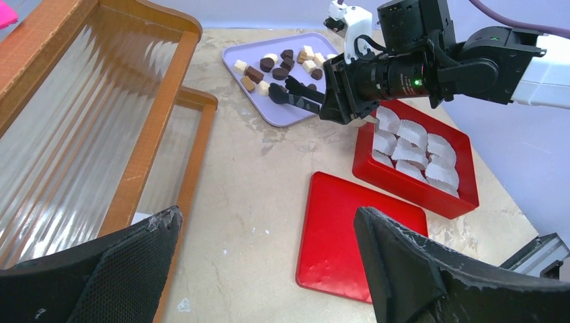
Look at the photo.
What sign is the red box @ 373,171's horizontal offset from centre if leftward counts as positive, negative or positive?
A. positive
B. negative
B. negative
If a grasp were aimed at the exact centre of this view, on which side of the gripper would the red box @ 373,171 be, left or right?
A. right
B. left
A. right
